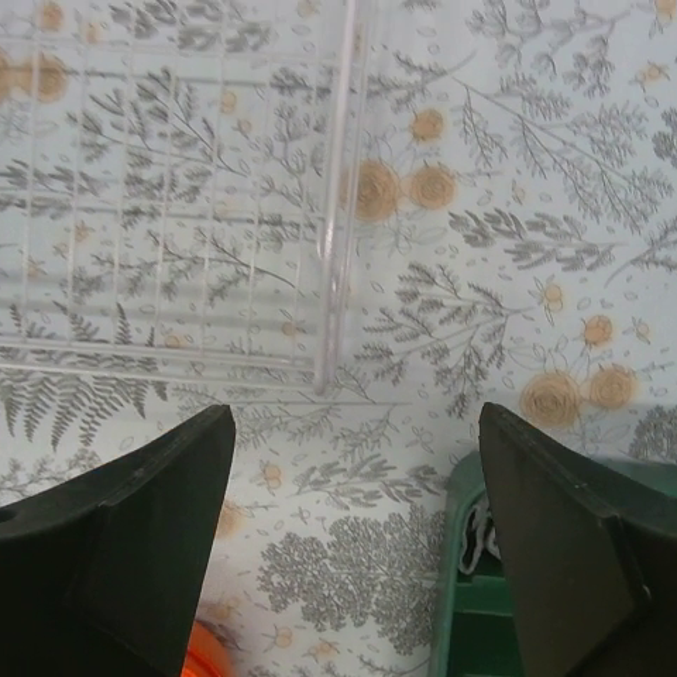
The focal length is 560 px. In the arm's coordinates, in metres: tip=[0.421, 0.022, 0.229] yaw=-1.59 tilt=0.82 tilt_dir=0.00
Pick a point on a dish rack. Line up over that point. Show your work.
Dish rack: pixel (131, 193)
Spot straight below the gripper: (365, 355)
Offset right in the image ≈ -0.153 m
Offset up in the image ≈ 0.104 m
Image right, in the arm's axes = (cos(yaw), sin(yaw)) = (cos(-1.59), sin(-1.59)) = (-0.019, -1.000)
Image up, in the arm's axes = (-sin(yaw), cos(yaw)) = (1.000, -0.019)
Move = offset right · image right + offset up · image up = -0.153 · (-0.019, -1.000) + 0.104 · (1.000, -0.019) = (0.107, 0.151) m
New position = tip + move = (0.421, 0.022) + (0.107, 0.151) = (0.528, 0.173) m
Distance to move = √(0.107² + 0.151²) = 0.185 m
Lined up already (within 0.02 m)? 0.185 ≥ 0.02, so no
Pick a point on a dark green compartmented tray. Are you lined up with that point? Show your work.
Dark green compartmented tray: pixel (474, 642)
Spot straight below the gripper: (365, 355)
Offset right in the image ≈ 0.069 m
Offset up in the image ≈ -0.177 m
Image right, in the arm's axes = (cos(yaw), sin(yaw)) = (cos(-1.59), sin(-1.59)) = (-0.019, -1.000)
Image up, in the arm's axes = (-sin(yaw), cos(yaw)) = (1.000, -0.019)
Move = offset right · image right + offset up · image up = 0.069 · (-0.019, -1.000) + (-0.177) · (1.000, -0.019) = (-0.178, -0.066) m
New position = tip + move = (0.421, 0.022) + (-0.178, -0.066) = (0.243, -0.044) m
Distance to move = √((-0.178)² + (-0.066)²) = 0.190 m
Lined up (within 0.02 m)? 0.190 ≥ 0.02, so no
